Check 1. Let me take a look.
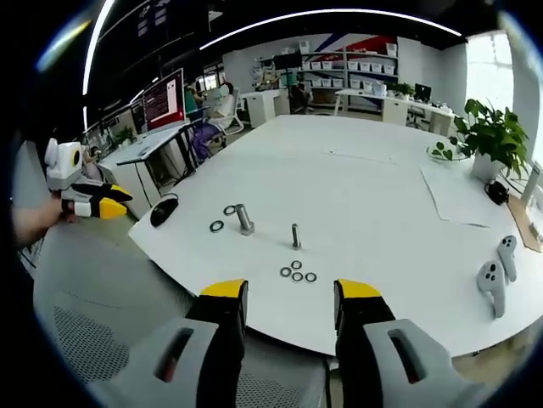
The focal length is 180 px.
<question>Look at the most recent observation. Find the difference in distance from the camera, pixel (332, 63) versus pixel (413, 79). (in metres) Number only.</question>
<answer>1.12</answer>
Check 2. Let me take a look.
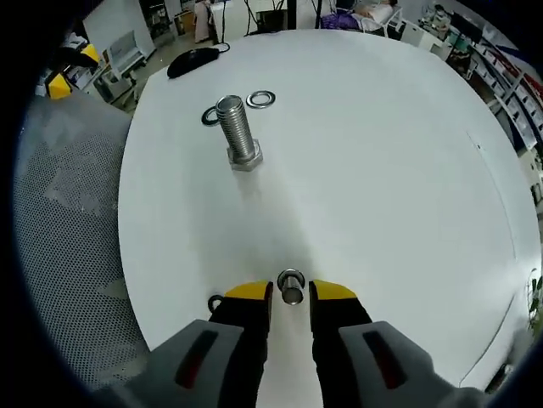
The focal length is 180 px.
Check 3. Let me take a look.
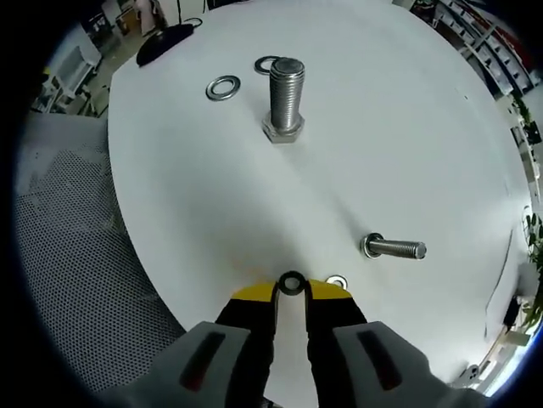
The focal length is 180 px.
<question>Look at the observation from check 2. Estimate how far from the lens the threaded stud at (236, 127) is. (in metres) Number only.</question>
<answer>0.11</answer>
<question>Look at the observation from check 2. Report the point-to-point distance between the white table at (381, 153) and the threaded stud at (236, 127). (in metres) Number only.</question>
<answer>0.14</answer>
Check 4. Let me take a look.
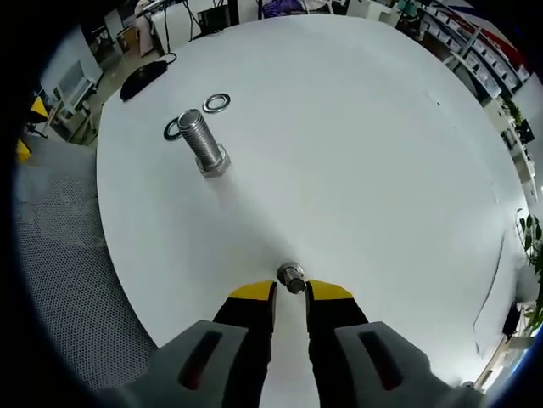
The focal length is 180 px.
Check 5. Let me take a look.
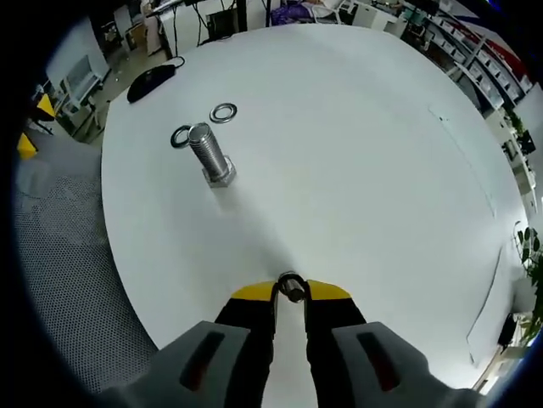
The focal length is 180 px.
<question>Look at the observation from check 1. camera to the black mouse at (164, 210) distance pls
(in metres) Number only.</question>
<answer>0.44</answer>
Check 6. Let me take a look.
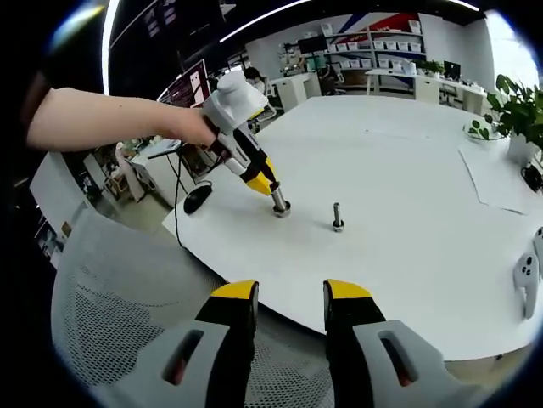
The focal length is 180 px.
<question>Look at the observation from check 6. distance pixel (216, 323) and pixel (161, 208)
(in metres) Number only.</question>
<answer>2.91</answer>
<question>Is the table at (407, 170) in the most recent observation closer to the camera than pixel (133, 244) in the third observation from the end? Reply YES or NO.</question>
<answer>NO</answer>
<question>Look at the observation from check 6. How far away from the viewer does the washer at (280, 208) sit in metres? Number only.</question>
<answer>0.35</answer>
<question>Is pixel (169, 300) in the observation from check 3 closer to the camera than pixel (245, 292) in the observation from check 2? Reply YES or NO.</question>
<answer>NO</answer>
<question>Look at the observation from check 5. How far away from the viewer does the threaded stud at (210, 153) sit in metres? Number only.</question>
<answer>0.12</answer>
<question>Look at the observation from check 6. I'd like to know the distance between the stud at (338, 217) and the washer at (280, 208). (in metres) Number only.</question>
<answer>0.12</answer>
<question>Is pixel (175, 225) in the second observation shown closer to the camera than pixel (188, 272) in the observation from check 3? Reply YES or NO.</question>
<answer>NO</answer>
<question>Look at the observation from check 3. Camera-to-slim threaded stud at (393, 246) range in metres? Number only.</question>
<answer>0.09</answer>
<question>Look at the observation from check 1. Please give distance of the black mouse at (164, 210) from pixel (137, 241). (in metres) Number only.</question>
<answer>0.13</answer>
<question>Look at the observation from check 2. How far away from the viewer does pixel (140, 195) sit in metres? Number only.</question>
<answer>0.15</answer>
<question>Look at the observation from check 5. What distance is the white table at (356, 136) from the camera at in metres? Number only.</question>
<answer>0.20</answer>
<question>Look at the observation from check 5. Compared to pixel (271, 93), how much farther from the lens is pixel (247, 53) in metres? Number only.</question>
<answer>0.04</answer>
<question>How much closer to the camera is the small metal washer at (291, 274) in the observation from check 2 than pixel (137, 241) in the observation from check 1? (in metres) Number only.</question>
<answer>0.25</answer>
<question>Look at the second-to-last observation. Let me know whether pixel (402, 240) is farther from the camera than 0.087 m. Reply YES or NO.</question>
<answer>YES</answer>
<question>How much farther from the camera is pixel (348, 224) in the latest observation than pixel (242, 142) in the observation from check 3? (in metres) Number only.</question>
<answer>0.17</answer>
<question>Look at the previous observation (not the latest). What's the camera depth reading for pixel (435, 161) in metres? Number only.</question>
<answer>0.20</answer>
